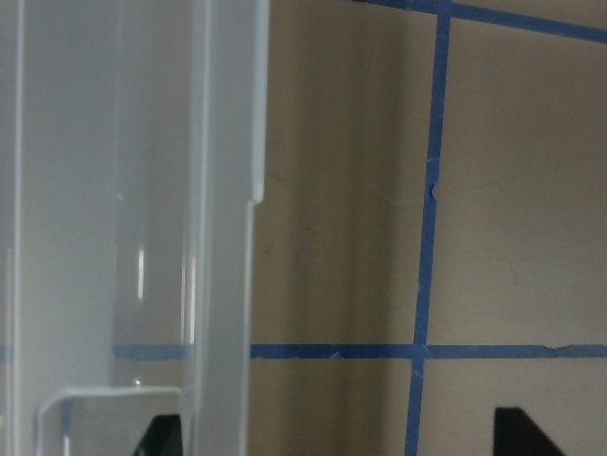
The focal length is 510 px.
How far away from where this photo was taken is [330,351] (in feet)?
1.133

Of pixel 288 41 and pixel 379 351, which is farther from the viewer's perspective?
pixel 379 351

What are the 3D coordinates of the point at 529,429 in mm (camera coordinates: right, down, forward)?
(58, 51, 129)

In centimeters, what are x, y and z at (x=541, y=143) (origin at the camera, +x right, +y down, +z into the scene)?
(17.5, -6.2, 37.2)

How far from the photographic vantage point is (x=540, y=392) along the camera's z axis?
1.263ft

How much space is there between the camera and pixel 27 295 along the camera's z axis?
0.985 feet

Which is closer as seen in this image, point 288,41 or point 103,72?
point 103,72

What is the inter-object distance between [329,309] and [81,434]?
0.174 metres

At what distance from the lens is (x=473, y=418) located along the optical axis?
373mm

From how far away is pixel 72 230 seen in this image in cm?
30.4

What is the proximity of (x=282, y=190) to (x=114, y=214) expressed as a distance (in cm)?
10.5

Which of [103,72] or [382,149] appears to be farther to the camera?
[382,149]

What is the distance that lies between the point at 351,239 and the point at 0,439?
0.249m

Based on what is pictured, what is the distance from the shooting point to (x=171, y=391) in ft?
1.058

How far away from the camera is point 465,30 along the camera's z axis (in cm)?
35.4

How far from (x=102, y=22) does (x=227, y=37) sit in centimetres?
7.4

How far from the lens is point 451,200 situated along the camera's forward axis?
359 millimetres

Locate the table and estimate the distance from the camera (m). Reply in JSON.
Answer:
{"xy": [329, 193], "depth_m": 0.339}
